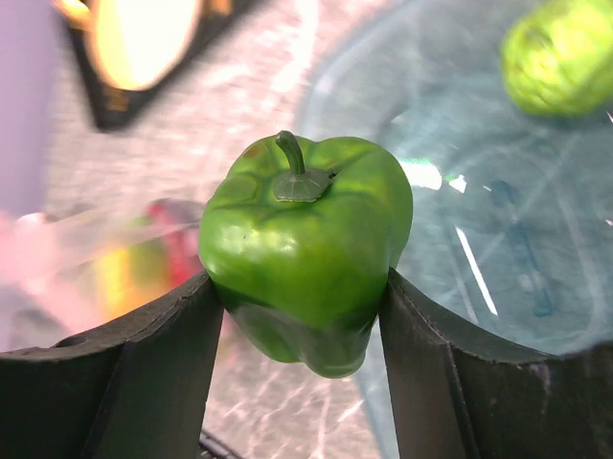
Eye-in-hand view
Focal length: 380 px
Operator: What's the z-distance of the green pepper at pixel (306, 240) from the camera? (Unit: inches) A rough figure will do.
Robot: 4
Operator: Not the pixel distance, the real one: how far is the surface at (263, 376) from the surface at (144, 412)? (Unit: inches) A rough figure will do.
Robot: 14
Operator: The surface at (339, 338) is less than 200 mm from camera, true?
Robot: Yes.
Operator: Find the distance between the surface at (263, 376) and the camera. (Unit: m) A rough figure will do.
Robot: 0.41
